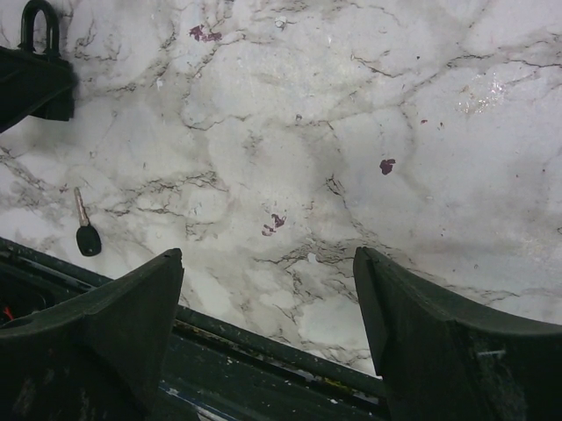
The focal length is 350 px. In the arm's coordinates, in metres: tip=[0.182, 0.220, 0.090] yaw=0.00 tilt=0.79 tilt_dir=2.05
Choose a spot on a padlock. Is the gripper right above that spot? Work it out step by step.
Padlock: pixel (57, 109)
Spot straight below the gripper: (327, 222)
Gap right in the image: about -0.226 m
Gap up in the image: about 0.082 m
Image right, in the arm's axes = (cos(yaw), sin(yaw)) = (cos(0.00), sin(0.00)) = (1.000, 0.000)
Image up, in the arm's axes = (-sin(yaw), cos(yaw)) = (0.000, 1.000)
Move = gap right * image right + gap up * image up = -0.226 * (1.000, 0.000) + 0.082 * (0.000, 1.000) = (-0.226, 0.082) m
Target = tip + move = (0.182, 0.220) + (-0.226, 0.082) = (-0.044, 0.302) m
Length of the move = sqrt((-0.226)^2 + 0.082^2) = 0.240 m
Lined up (within 0.02 m)? 0.240 >= 0.02, so no
